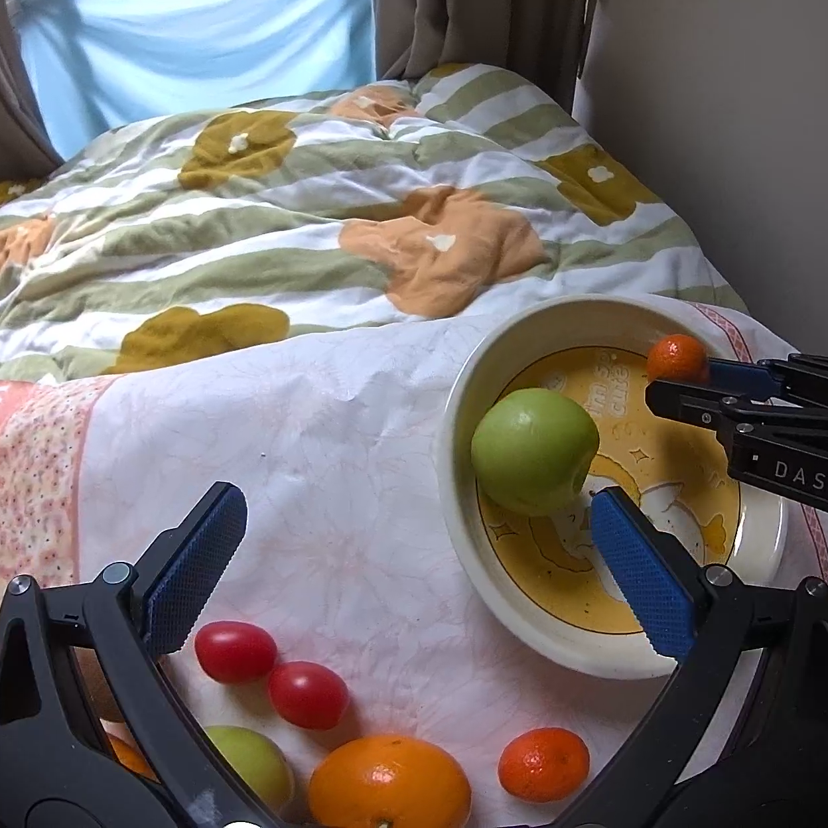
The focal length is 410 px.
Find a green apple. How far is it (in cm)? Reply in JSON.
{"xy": [533, 452], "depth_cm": 14.6}
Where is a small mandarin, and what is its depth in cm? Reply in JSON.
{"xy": [677, 359], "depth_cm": 17.2}
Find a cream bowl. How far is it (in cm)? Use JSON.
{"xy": [455, 430], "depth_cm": 17.0}
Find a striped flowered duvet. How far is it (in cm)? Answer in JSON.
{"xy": [289, 231], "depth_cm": 53.7}
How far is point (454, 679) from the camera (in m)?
0.139
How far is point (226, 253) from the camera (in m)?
0.521
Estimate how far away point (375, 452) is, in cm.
19.8
